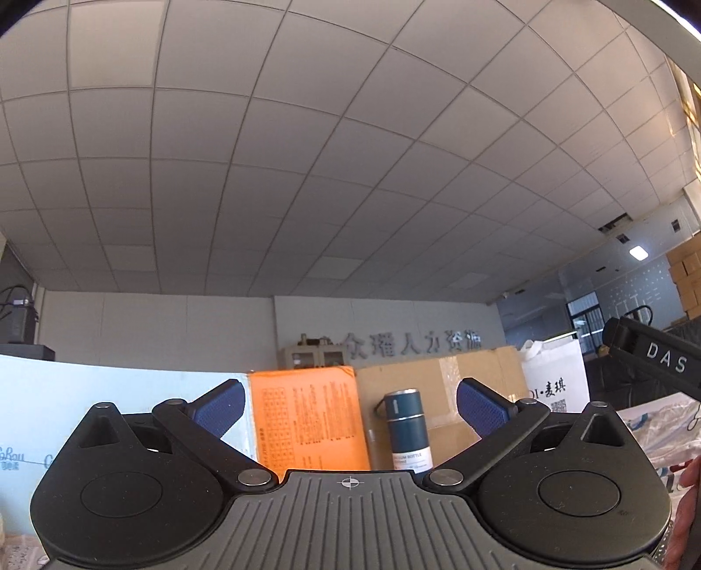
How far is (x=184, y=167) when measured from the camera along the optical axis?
1.995m

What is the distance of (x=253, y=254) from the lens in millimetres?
3330

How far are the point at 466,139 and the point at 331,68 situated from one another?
3.919 ft

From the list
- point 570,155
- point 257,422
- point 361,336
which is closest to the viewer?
point 257,422

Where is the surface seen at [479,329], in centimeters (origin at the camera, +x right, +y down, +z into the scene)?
(239.4, 51.3, 580.3)

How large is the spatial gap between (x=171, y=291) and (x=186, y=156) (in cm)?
232.9

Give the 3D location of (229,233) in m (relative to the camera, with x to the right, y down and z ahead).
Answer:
(-1.146, -0.645, 2.898)

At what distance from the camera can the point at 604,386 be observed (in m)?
1.389

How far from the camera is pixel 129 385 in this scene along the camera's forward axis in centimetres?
35.7

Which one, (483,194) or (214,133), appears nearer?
(214,133)

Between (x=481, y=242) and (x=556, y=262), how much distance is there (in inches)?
79.33

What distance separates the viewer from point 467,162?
2.423 metres

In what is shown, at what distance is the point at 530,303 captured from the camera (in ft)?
18.187

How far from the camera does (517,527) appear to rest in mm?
42

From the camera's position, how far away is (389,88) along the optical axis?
1.689m

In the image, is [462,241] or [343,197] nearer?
[343,197]

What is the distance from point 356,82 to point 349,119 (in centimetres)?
30.6

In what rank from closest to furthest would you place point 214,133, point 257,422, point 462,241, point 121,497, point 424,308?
point 121,497 → point 257,422 → point 214,133 → point 462,241 → point 424,308

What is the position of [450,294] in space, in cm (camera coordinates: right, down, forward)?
(166.9, -12.1, 535.9)

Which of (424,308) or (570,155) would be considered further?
(424,308)

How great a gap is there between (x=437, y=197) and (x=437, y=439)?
2.660 m

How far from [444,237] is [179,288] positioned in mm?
3262

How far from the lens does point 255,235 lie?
9.921 ft
